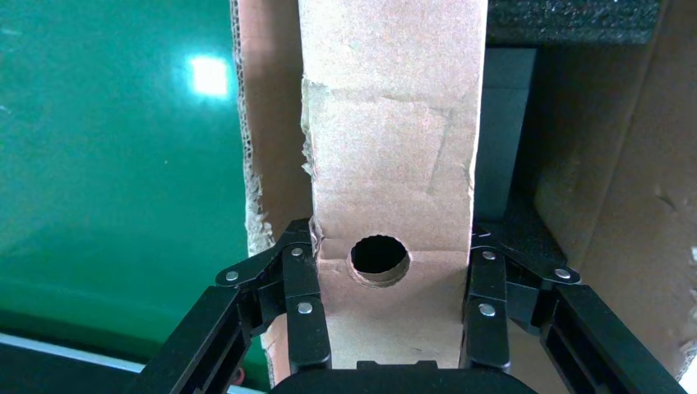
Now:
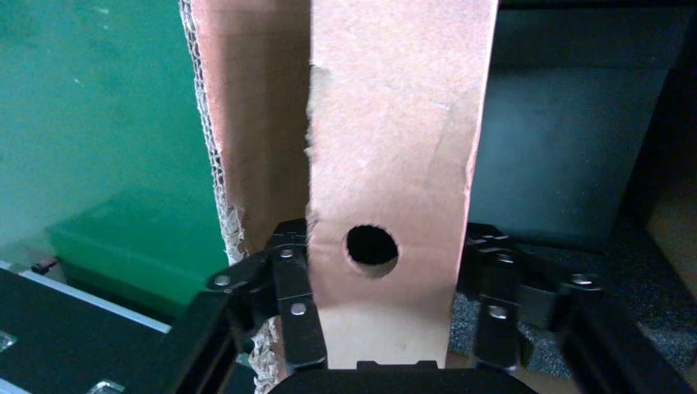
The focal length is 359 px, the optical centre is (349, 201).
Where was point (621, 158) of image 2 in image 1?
[510, 147]
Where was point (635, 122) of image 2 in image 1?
[516, 121]
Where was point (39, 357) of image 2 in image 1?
out of view
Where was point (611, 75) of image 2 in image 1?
[497, 89]
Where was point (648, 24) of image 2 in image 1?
[513, 54]
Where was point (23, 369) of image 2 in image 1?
out of view
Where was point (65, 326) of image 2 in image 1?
out of view
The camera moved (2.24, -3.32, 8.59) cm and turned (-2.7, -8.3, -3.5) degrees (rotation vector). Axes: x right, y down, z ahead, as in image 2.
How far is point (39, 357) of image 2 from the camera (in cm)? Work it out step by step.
Match in image 1: out of view, so can't triangulate
Depth: about 138.5 cm
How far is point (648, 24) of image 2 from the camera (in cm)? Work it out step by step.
Match in image 1: (513, 54)
Lens distortion: small
Corrected for the turn = (513, 54) rotated by (2.7, 8.3, 3.5) degrees = (596, 33)
Shift in x = 596 - 648 = -52 px
Pixels from centre = 596 - 349 = 247 px
Depth = (focal length * move right - pixels from centre * move ahead) / shift = (359 * 2.24 - 247 * 8.59) / (-52) = (804.16 - 2121.73) / (-52) = -1317.57 / (-52) = 25.3 cm
